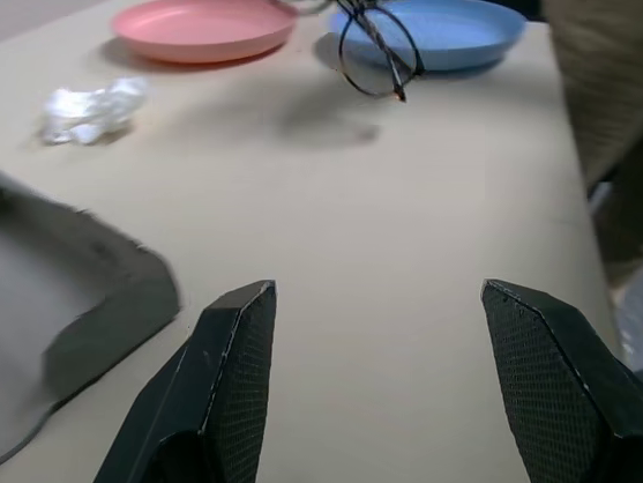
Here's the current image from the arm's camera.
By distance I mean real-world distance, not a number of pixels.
The straight-line distance between pixel (223, 384) and pixel (82, 93) is 37 cm.
The range from the camera to pixel (140, 156) is 31 cm.
The depth of pixel (223, 384) is 7 cm.
From the lens, pixel (0, 187) is about 24 cm away.
Pixel (140, 156) lies at a distance from pixel (591, 335) of about 30 cm.
